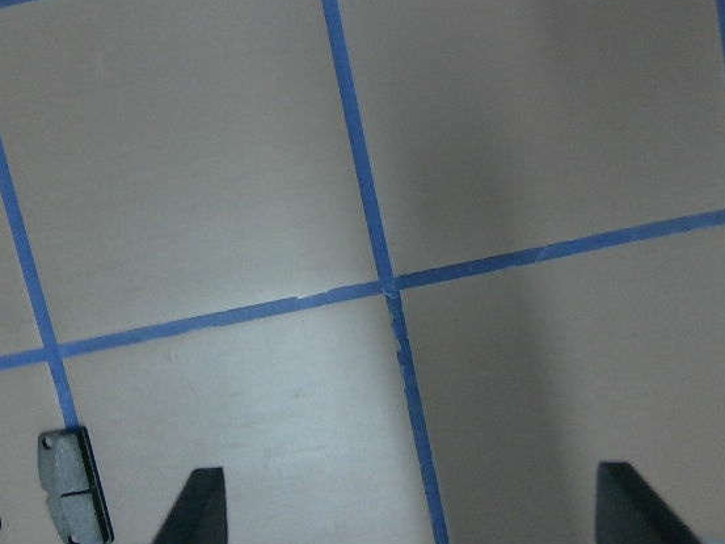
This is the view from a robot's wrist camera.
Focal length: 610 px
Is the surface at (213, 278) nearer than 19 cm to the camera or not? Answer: No.
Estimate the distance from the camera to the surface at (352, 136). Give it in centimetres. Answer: 39.9 cm.
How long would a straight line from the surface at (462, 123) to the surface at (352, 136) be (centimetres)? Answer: 7.2 cm.
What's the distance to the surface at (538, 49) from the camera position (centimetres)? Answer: 38.1 cm.
